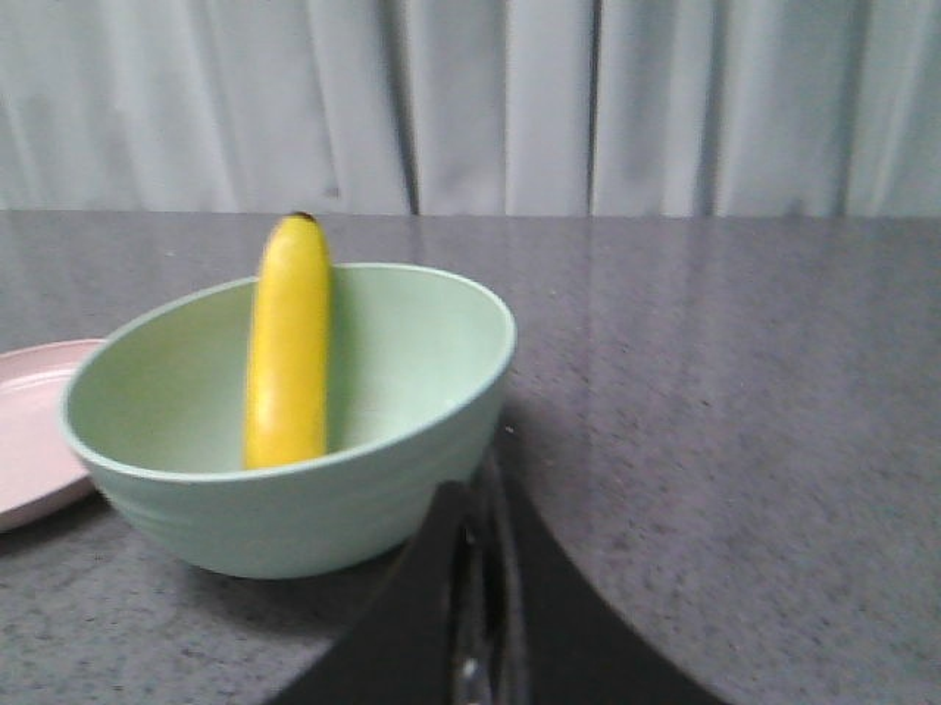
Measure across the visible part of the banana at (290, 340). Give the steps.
Physical size: about 3.9 cm
Opposite edges: (250, 339), (328, 342)
Apparent size = sqrt((328 - 250)^2 + (342 - 339)^2) = 78 px
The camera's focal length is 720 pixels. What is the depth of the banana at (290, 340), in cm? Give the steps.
Depth = focal length * physical size / apparent size = 720 * 3.9 / 78 = 36.0 cm
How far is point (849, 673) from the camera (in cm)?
26.9
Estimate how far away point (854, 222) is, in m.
0.68
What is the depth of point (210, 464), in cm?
37.6
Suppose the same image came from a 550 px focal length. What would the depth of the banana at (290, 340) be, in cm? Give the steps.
Depth = focal length * physical size / apparent size = 550 * 3.9 / 78 = 27.5 cm
